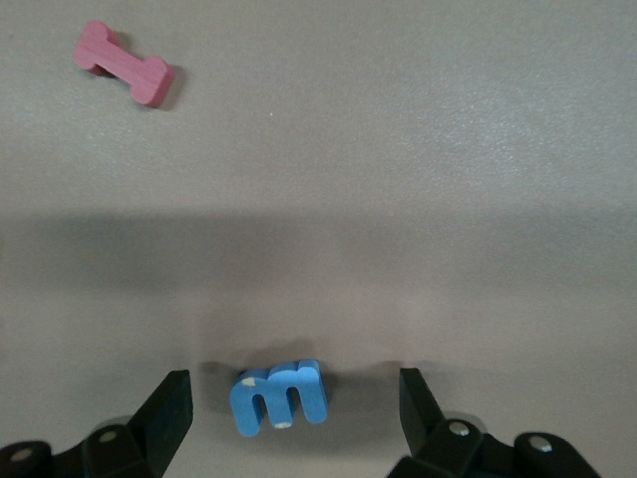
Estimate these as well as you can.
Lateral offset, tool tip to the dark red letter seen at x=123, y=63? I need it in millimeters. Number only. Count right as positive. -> -58
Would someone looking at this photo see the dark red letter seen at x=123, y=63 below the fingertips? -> no
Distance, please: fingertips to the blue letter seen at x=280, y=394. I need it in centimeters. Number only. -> 1.7
